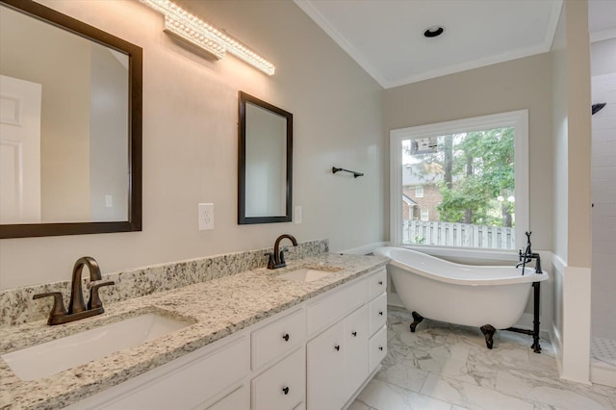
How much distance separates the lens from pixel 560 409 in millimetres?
1762

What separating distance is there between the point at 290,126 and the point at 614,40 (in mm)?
2964

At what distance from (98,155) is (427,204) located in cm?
327

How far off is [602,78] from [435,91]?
4.54 ft

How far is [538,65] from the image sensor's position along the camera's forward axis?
9.53 feet

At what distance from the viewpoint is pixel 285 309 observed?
3.76 ft

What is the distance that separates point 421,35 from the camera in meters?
2.67

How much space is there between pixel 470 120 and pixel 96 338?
3558 millimetres

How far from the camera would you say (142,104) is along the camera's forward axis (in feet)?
4.02

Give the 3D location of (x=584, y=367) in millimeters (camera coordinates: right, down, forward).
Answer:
(1862, 1091, 2025)

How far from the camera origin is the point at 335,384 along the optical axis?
1.51m

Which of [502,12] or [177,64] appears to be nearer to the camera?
[177,64]

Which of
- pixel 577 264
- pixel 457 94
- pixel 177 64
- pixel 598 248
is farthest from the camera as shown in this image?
pixel 457 94

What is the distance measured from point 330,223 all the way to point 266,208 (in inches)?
32.4

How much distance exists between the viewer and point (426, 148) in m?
3.53

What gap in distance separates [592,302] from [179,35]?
3.70 m

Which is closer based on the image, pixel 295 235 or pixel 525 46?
pixel 295 235

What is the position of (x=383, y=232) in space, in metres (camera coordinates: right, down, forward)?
(0.93, 0.34, 3.70)

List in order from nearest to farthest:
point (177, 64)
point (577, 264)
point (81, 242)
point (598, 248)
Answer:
point (81, 242) → point (177, 64) → point (577, 264) → point (598, 248)

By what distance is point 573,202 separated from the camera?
6.68 feet

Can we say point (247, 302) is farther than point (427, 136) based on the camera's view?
No

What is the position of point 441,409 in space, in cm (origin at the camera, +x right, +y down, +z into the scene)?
(78, 119, 175)

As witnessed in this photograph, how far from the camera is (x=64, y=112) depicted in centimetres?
101
